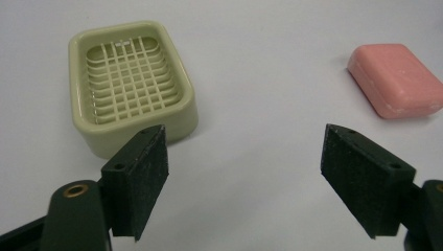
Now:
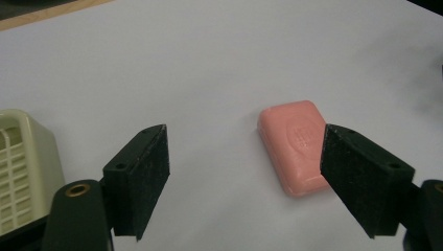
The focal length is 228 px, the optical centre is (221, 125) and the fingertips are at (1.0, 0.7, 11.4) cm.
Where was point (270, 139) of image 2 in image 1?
[365, 69]
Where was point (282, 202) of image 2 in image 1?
[377, 123]
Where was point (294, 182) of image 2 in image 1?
[394, 99]
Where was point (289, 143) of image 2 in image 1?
[388, 70]
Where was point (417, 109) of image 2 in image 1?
out of view
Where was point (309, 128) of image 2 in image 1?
[406, 62]
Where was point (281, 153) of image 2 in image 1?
[380, 77]
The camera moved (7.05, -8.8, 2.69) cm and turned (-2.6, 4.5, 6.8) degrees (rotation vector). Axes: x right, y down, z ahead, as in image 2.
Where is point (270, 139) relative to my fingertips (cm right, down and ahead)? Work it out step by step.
In image 1: (365, 69)
Lens distortion: small
Corrected for the turn = (365, 69) rotated by (2.6, -4.5, -6.8) degrees = (335, 45)
Shift in y = 45 - 139 = -94 px
Pixels from centre = 45 - 125 = -80 px
Depth = (focal length * move down - pixels from centre * move ahead) / shift = (228 * (-8.8) - (-80) * 2.69) / (-94) = (-2006.4 - (-215.2)) / (-94) = -1791.2 / (-94) = 19.1 cm
Right of the camera = (x - centre x) * depth / focal length = (270 - 221) * 19.1 / 228 = 4.1 cm
Down from the camera = (y - centre y) * depth / focal length = (139 - 125) * 19.1 / 228 = 1.2 cm
Offset = (right, down, depth) - fingertips = (4.1, 1.2, 19.1) - (1.0, 0.7, 11.4) = (3.1, 0.5, 7.7) cm
Is that point where the fingertips would close? no
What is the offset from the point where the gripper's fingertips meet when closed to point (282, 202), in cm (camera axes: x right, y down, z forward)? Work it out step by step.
In image 1: (377, 123)
Lens distortion: small
Corrected for the turn = (377, 123) rotated by (2.6, -4.5, -6.8) degrees = (351, 96)
Shift in y = 96 - 202 = -106 px
Pixels from centre = 96 - 125 = -29 px
Depth = (focal length * move down - pixels from centre * move ahead) / shift = (228 * (-8.8) - (-29) * 2.69) / (-106) = (-2006.4 - (-78.01)) / (-106) = -1928.39 / (-106) = 18.2 cm
Right of the camera = (x - centre x) * depth / focal length = (282 - 221) * 18.2 / 228 = 4.9 cm
Down from the camera = (y - centre y) * depth / focal length = (202 - 125) * 18.2 / 228 = 6.1 cm
Offset = (right, down, depth) - fingertips = (4.9, 6.1, 18.2) - (1.0, 0.7, 11.4) = (3.9, 5.4, 6.8) cm
Is that point where the fingertips would close? no
